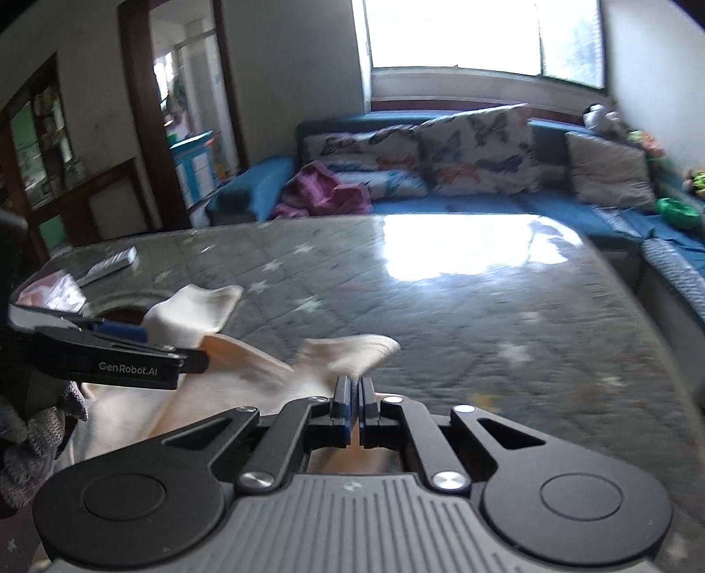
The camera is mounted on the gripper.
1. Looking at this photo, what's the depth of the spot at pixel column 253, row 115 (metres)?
1.687 metres
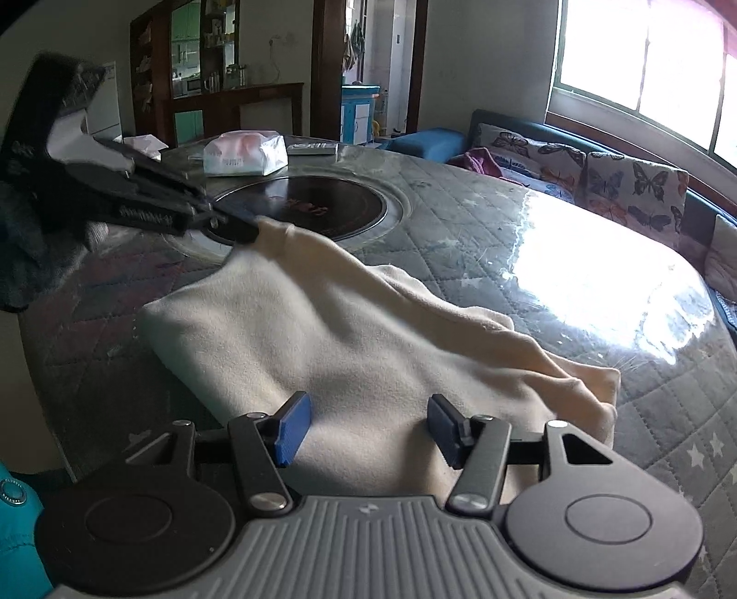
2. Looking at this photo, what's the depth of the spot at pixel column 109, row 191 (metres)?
0.135 metres
